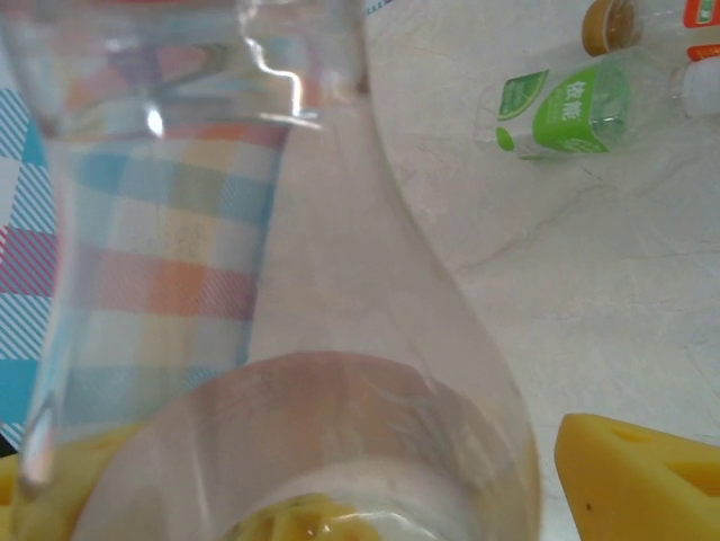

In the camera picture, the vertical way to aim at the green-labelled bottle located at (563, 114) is up.
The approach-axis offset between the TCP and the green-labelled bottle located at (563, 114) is 25.3 centimeters.
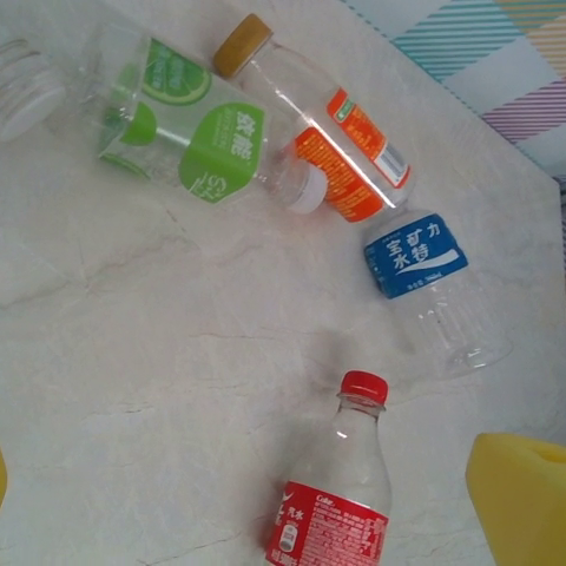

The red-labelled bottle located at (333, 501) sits 19.2 centimeters from the gripper's fingertips.
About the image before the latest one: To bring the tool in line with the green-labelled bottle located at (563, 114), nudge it right.
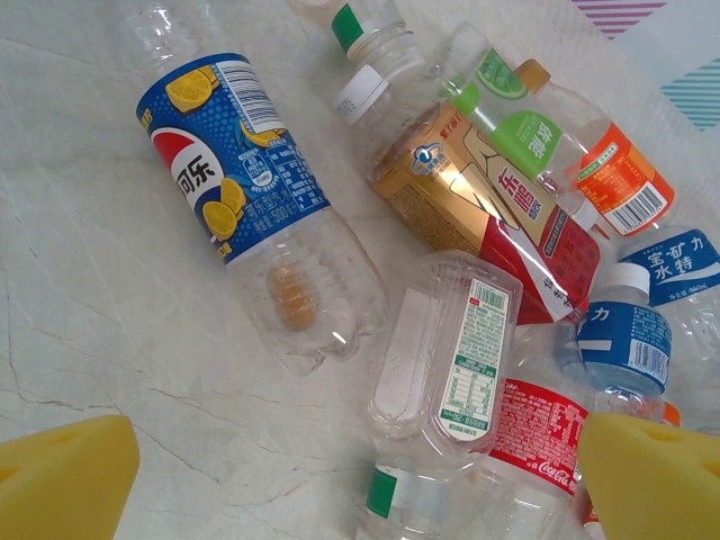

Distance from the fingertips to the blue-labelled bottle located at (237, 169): 12.5 centimeters.
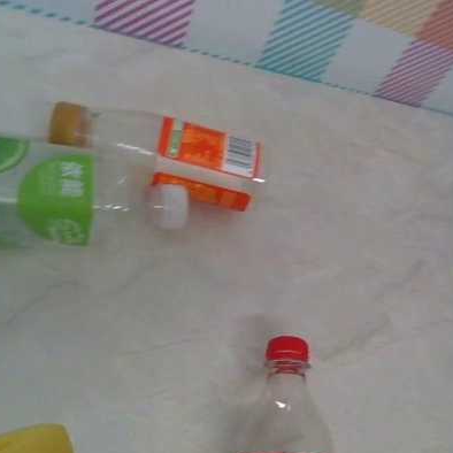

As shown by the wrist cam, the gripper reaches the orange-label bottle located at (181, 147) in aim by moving up.
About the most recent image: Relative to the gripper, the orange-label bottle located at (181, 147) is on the left.
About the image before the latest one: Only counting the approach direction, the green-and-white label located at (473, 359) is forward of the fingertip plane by 10.6 centimeters.
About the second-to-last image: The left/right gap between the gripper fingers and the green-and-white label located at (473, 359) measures 5.8 centimeters to the right.
